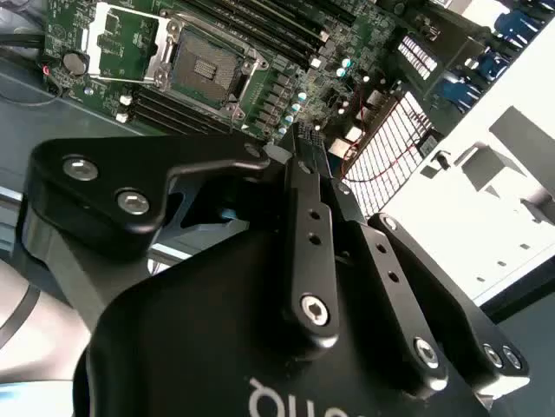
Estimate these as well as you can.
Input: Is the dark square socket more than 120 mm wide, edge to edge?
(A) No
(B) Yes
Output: (A)
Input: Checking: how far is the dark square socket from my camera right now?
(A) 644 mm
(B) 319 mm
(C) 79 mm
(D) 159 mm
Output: (B)
